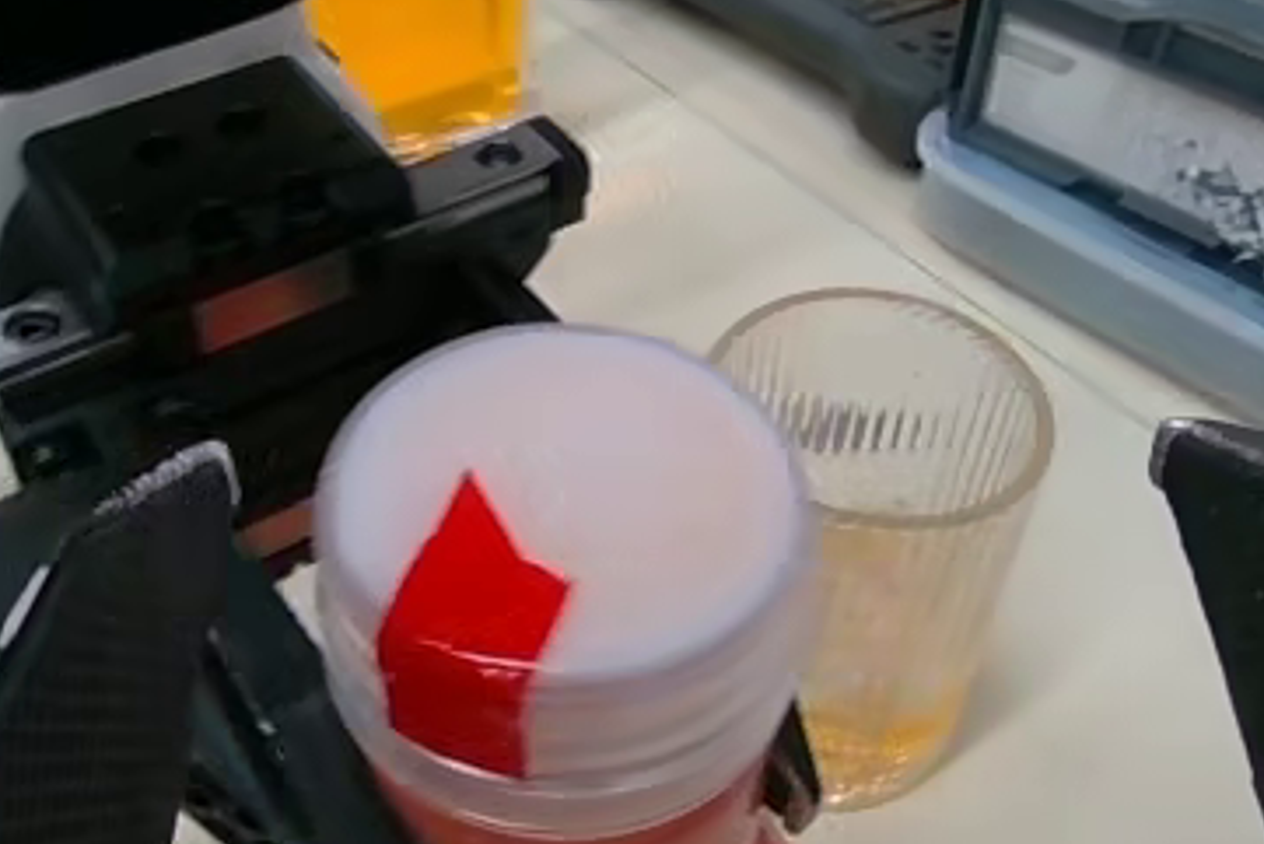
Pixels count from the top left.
Operator: Quick check: width of the white cap at [639, 481], in m? Just the number.
Robot: 0.032
Operator: How far is the white cap at [639, 481] from where the picture was taken, in m? Just the number.
Robot: 0.092
Operator: I want to know how far the juice bottle at [418, 8] is from the camera. Measure in m. Just the number.
Robot: 0.423
